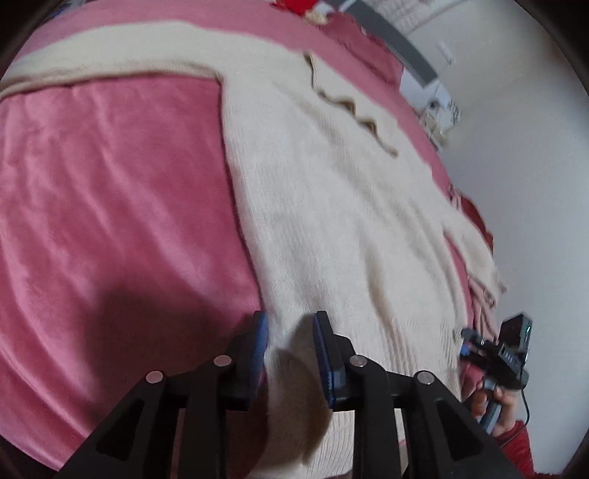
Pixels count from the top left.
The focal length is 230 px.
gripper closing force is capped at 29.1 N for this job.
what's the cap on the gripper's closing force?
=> 29.1 N
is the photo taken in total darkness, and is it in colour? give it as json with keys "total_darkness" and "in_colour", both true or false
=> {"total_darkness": false, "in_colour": true}
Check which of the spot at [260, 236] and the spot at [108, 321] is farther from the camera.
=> Probably the spot at [260, 236].
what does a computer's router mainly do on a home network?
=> passes data between devices and the internet
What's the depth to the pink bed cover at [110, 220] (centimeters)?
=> Its depth is about 10.5 cm.
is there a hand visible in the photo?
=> yes, there's a hand near the right edge.
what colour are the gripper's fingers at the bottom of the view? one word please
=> black
